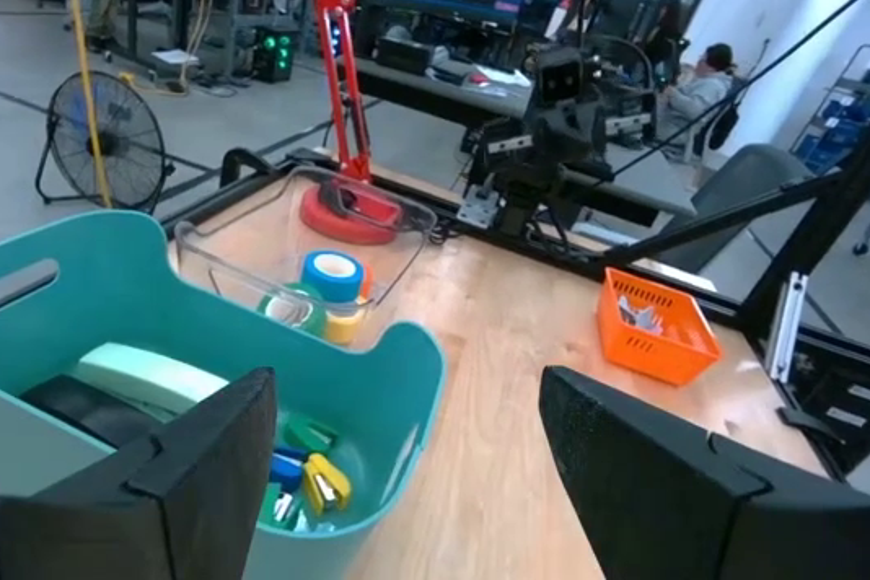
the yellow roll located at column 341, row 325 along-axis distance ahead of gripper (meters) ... 0.35
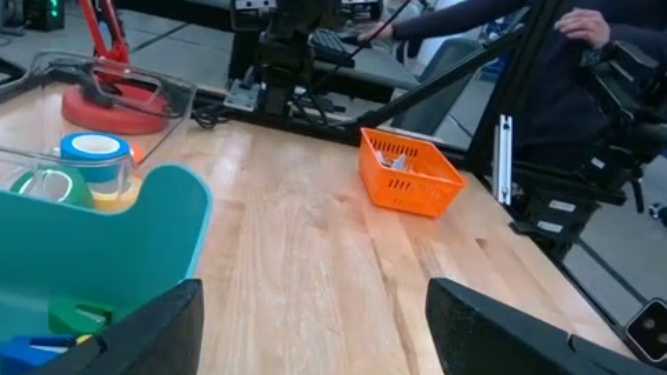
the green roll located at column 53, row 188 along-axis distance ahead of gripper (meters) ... 0.17
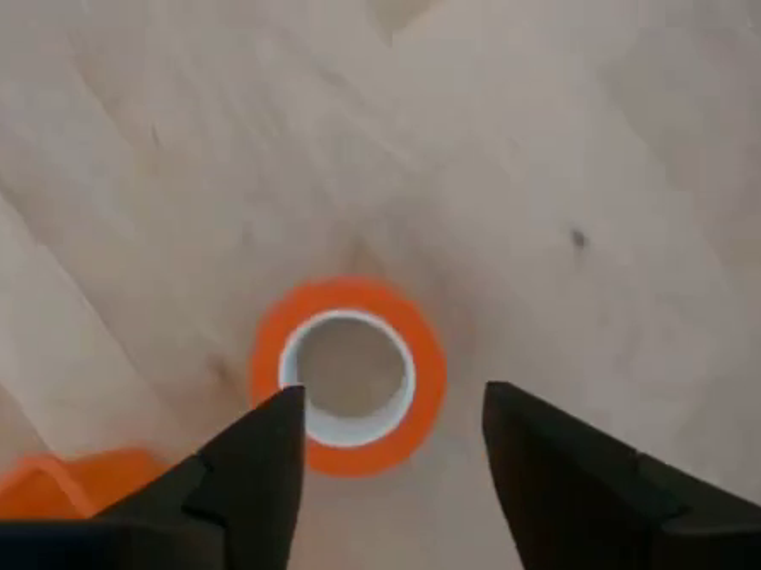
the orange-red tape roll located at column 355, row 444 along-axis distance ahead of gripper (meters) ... 0.05
